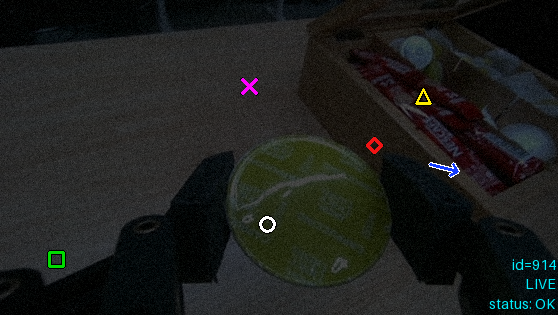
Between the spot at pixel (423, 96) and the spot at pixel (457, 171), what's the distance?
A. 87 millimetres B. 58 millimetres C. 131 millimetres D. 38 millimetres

A

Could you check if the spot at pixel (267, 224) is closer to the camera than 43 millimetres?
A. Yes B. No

B

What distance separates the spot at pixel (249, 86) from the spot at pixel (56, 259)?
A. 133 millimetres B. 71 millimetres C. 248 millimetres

C

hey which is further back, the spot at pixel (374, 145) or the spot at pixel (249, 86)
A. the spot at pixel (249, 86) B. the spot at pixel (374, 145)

A

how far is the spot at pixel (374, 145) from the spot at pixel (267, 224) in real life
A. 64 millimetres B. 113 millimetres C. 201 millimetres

C

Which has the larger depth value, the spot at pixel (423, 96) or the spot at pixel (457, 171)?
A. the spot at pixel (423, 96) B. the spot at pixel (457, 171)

A

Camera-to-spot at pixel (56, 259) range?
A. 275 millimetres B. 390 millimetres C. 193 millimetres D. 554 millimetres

C

